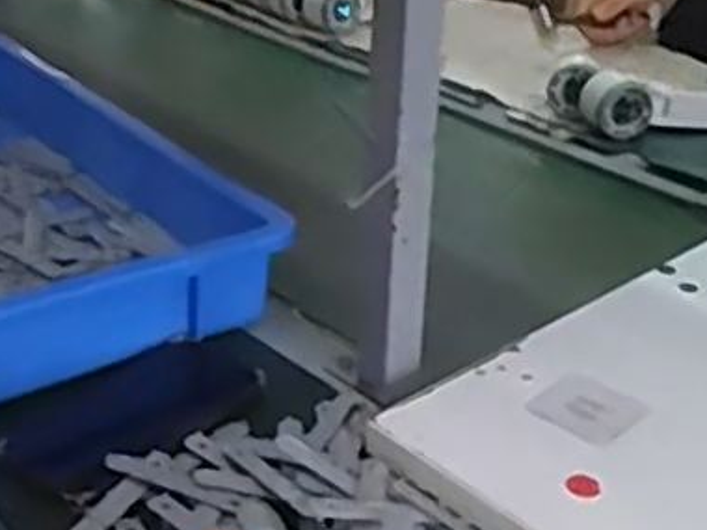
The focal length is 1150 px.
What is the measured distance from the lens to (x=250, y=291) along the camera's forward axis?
0.81 m

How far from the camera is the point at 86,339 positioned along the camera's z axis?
74.4cm

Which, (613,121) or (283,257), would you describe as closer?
(283,257)

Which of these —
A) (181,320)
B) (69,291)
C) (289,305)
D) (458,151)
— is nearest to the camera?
(69,291)

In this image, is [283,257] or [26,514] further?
[283,257]

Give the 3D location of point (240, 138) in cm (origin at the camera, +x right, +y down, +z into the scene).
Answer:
(-15.6, -17.4, 158.8)

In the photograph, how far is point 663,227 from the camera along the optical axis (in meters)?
1.11

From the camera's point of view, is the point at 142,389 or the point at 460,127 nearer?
the point at 142,389

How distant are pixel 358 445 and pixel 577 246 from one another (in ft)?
1.59

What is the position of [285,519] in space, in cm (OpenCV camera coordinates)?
(-3.7, 13.9, 62.2)

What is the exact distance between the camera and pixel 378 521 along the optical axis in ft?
1.94

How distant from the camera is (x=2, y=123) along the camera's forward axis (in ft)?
3.86

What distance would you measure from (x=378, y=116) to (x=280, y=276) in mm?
272

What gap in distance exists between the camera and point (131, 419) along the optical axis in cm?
79.2

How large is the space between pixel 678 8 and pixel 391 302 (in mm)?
1090

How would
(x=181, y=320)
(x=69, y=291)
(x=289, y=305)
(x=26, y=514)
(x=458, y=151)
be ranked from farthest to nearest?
(x=458, y=151)
(x=289, y=305)
(x=181, y=320)
(x=69, y=291)
(x=26, y=514)

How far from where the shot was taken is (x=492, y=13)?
5.182 ft

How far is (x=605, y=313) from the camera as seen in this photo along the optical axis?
803 millimetres

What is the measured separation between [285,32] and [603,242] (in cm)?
62.9

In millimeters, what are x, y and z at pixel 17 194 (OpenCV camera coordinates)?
(-302, -63, 1023)

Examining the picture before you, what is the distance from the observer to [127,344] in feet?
2.52

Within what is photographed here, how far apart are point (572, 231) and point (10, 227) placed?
0.53m

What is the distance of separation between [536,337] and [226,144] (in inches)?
35.28
